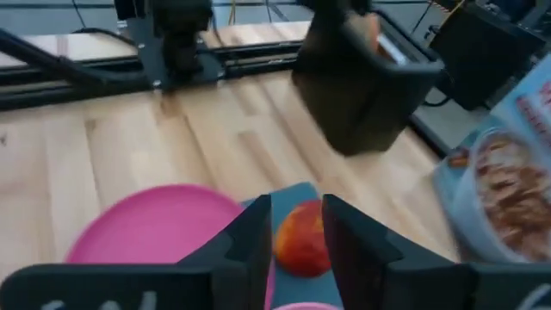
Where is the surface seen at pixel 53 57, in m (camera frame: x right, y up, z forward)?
(-0.287, 0.130, 0.361)

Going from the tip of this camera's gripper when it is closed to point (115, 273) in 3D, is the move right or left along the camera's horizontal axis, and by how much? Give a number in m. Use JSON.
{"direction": "left", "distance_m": 0.030}

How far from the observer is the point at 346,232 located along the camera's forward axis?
8.0cm

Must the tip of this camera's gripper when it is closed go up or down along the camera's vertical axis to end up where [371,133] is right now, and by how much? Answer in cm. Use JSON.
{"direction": "up", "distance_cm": 5.5}

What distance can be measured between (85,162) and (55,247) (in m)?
0.11

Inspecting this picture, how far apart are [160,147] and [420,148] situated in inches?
17.42

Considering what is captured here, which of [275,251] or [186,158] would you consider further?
[186,158]

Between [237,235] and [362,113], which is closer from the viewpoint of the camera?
[237,235]

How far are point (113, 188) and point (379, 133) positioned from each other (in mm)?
377

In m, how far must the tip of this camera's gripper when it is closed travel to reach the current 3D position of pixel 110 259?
0.26

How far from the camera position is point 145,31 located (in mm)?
495

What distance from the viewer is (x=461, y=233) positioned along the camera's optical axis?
0.39 meters

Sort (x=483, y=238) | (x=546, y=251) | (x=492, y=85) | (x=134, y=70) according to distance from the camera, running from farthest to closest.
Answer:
1. (x=492, y=85)
2. (x=134, y=70)
3. (x=483, y=238)
4. (x=546, y=251)

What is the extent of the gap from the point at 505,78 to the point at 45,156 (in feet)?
8.22

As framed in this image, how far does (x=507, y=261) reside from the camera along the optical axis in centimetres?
31.8

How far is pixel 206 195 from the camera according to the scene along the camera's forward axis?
1.070 ft

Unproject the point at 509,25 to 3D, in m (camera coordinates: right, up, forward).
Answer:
(1.516, 0.848, 1.784)

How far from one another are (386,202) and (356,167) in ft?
0.23

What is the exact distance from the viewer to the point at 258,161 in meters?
0.41

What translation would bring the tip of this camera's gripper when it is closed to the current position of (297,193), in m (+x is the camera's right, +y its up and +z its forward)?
(0.022, -0.032, 0.280)

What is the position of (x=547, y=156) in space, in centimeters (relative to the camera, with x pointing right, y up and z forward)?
(28.7, 0.1, 29.1)

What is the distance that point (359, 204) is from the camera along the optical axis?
0.40 metres

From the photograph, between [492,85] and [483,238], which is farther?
[492,85]

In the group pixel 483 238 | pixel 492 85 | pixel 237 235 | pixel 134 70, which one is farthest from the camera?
pixel 492 85

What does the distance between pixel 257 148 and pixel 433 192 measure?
0.953ft

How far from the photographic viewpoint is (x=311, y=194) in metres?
0.39

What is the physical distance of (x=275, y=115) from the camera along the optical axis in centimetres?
48.0
